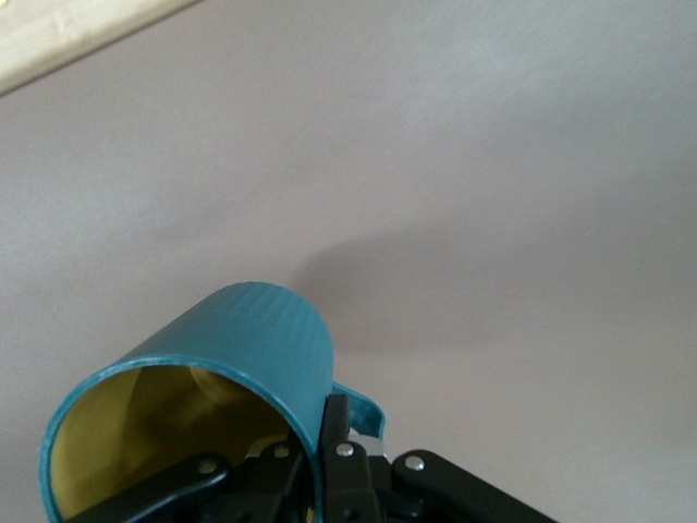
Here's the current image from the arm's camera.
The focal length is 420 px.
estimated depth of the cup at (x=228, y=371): 11 cm
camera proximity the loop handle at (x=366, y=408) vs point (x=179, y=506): point (x=179, y=506)
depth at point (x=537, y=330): 29 cm
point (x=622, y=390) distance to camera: 30 cm
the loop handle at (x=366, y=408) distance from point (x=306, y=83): 19 cm
